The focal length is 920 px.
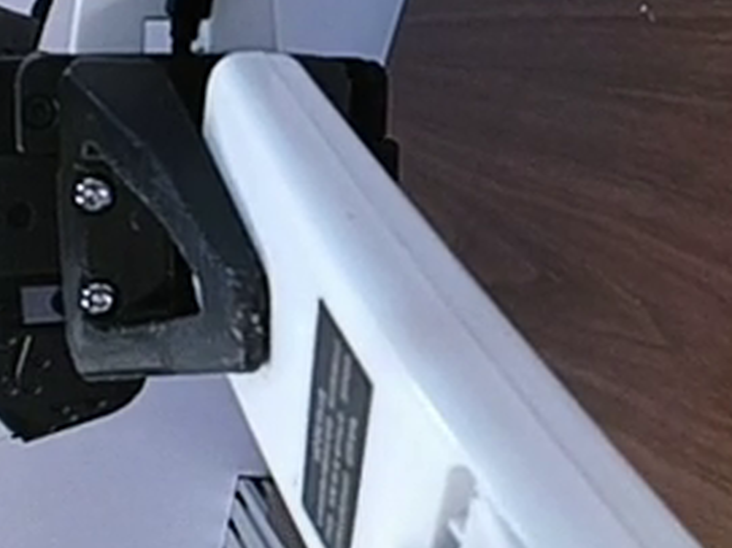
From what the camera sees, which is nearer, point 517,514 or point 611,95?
point 517,514

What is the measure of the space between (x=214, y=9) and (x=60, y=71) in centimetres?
4.1

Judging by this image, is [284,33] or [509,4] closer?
[509,4]

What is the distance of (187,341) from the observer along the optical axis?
0.15 meters

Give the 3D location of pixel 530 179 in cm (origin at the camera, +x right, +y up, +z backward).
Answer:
(8.4, 4.8, -46.2)

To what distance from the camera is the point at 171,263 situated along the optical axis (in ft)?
0.60

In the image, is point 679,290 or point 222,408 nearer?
point 679,290

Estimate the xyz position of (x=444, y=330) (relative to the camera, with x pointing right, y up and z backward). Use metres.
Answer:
(0.008, -0.006, -0.094)

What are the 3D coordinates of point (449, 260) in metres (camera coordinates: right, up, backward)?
(0.010, 0.002, -0.106)

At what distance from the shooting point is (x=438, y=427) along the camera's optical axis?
8.7cm

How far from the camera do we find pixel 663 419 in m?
0.35

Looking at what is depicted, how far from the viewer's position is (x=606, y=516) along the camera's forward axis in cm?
7.5

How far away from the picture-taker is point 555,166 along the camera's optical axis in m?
0.45

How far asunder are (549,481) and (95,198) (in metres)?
0.12

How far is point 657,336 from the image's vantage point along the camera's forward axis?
1.188 feet

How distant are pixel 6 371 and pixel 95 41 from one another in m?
0.14

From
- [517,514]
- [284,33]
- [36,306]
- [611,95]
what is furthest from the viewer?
[284,33]

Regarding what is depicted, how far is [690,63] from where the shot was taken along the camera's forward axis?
36.8 cm

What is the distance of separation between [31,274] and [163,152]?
2.68 inches

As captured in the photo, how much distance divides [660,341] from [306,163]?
27.3 cm

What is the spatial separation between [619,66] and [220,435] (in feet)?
1.59

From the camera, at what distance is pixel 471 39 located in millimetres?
543

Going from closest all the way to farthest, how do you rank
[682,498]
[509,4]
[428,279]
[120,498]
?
[428,279], [682,498], [509,4], [120,498]
